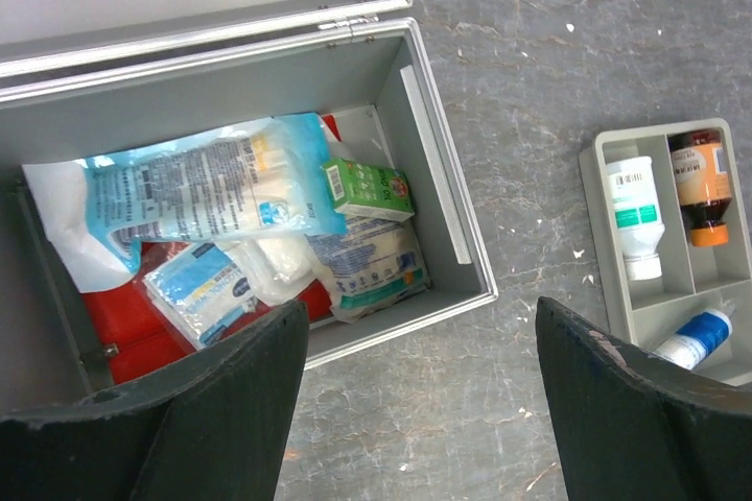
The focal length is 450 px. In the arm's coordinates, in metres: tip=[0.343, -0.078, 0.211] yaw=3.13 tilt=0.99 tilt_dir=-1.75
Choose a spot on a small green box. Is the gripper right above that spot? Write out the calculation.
Small green box: at (368, 188)
Spot straight below the gripper: (361, 300)
Gap right in the image ≈ 0.002 m
Gap up in the image ≈ 0.073 m
Image right, in the arm's axes = (cos(yaw), sin(yaw)) = (cos(3.13), sin(3.13)) = (-1.000, 0.012)
Image up, in the arm's axes = (-sin(yaw), cos(yaw)) = (-0.012, -1.000)
Move = gap right × image right + gap up × image up = 0.002 × (-1.000, 0.012) + 0.073 × (-0.012, -1.000) = (-0.003, -0.073) m
Goal = tip + move = (0.343, -0.078) + (-0.003, -0.073) = (0.340, -0.151) m
Distance to move = √((-0.003)² + (-0.073)²) = 0.073 m
Lined up (within 0.02 m)? 0.073 ≥ 0.02, so no
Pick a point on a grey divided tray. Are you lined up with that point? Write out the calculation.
Grey divided tray: at (709, 276)
Spot straight below the gripper: (361, 300)
Gap right in the image ≈ 0.339 m
Gap up in the image ≈ 0.020 m
Image right, in the arm's axes = (cos(yaw), sin(yaw)) = (cos(3.13), sin(3.13)) = (-1.000, 0.012)
Image up, in the arm's axes = (-sin(yaw), cos(yaw)) = (-0.012, -1.000)
Move = gap right × image right + gap up × image up = 0.339 × (-1.000, 0.012) + 0.020 × (-0.012, -1.000) = (-0.339, -0.016) m
Goal = tip + move = (0.343, -0.078) + (-0.339, -0.016) = (0.004, -0.094) m
Distance to move = √((-0.339)² + (-0.016)²) = 0.339 m
Lined up (within 0.02 m)? 0.339 ≥ 0.02, so no
